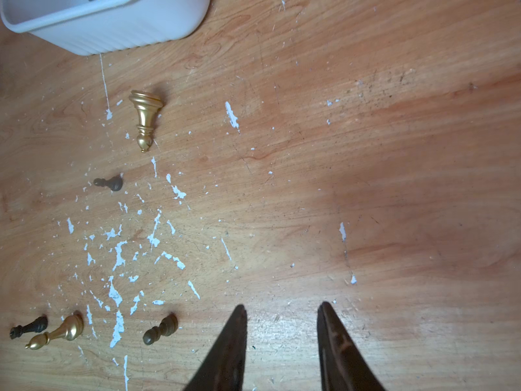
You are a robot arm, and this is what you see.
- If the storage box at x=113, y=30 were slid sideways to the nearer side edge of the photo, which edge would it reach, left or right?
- left
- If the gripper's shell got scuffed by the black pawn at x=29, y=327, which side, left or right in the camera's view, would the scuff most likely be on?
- left
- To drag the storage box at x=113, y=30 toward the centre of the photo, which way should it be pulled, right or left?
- right
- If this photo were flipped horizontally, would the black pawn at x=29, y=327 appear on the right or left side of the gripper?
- right
